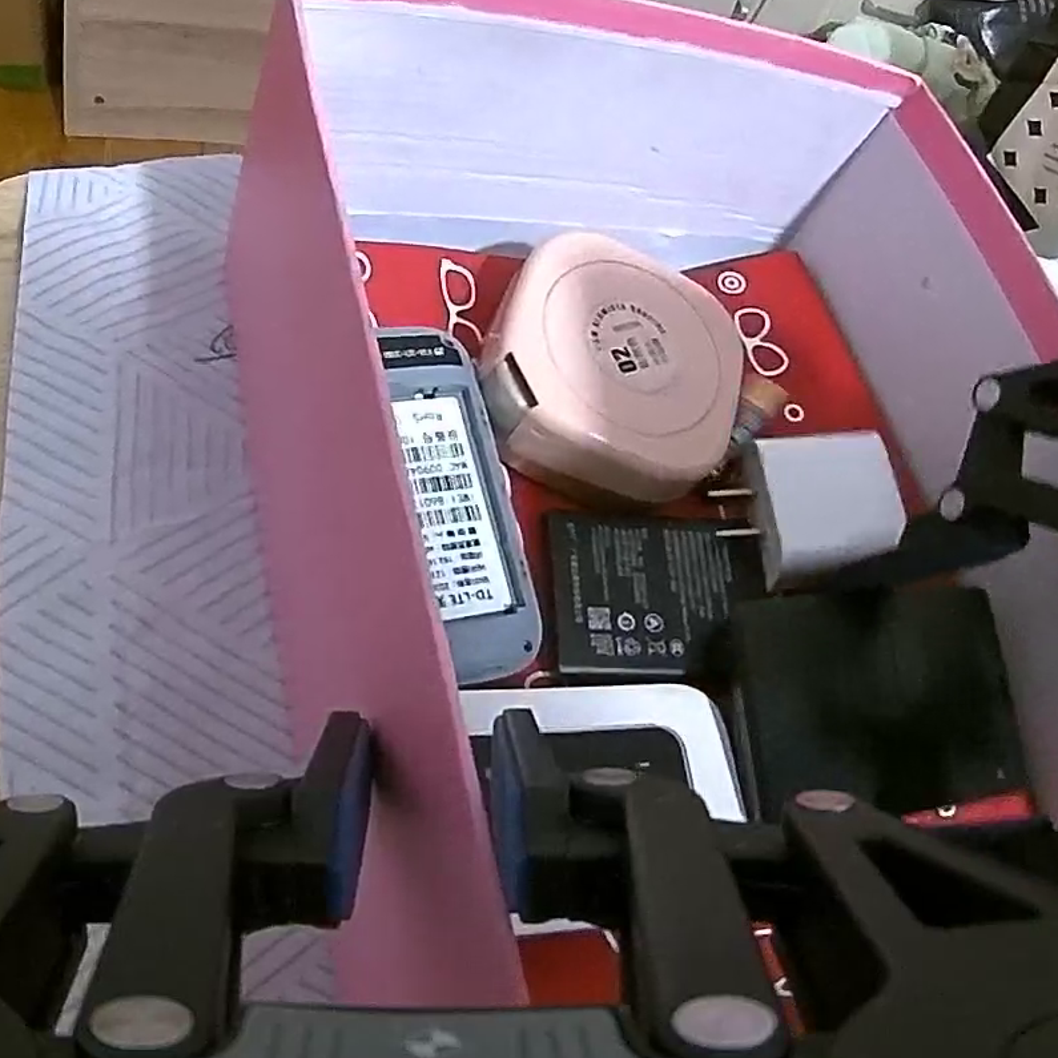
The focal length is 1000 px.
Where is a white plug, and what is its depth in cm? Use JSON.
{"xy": [825, 502], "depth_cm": 26.0}
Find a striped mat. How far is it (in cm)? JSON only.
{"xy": [133, 482], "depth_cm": 24.4}
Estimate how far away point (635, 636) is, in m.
0.252
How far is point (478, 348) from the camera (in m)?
0.287
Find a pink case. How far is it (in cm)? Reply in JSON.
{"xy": [619, 375], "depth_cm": 26.8}
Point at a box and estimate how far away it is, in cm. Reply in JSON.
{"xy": [340, 482], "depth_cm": 17.2}
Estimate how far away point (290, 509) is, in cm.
21.0
